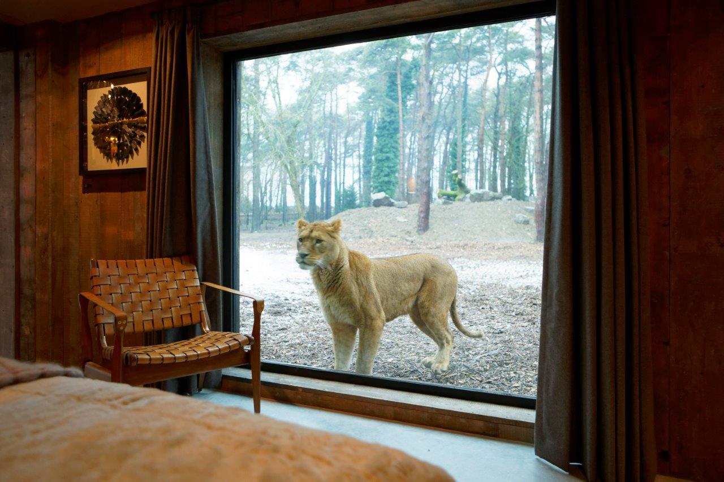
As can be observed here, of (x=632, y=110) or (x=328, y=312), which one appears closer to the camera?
(x=632, y=110)

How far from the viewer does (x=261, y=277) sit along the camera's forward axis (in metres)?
3.28

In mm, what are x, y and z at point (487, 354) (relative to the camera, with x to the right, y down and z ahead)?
(699, 631, 2680)

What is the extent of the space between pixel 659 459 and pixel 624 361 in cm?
51

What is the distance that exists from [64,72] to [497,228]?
3.31 meters

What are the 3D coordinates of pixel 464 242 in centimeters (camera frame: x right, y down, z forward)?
(59, 1, 275)

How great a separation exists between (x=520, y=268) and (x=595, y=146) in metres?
0.80

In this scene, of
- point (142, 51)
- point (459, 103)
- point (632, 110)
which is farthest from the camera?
point (142, 51)

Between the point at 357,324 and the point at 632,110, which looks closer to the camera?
the point at 632,110

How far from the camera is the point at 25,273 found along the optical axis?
11.7 feet

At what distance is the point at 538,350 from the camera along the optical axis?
2.55 metres

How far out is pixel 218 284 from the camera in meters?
2.97

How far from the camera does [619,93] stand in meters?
2.02

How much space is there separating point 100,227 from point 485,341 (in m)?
2.74

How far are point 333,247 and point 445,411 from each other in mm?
1165

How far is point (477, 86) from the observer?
2672 millimetres

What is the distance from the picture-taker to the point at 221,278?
10.4ft

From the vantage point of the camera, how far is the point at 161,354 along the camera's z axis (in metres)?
2.20

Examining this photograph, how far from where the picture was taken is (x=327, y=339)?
10.1 ft

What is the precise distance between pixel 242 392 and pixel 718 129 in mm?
2837

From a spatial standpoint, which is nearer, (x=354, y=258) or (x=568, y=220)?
(x=568, y=220)

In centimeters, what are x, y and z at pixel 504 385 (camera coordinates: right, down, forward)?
(77, 78, 261)

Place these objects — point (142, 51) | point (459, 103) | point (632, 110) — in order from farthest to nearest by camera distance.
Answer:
point (142, 51), point (459, 103), point (632, 110)
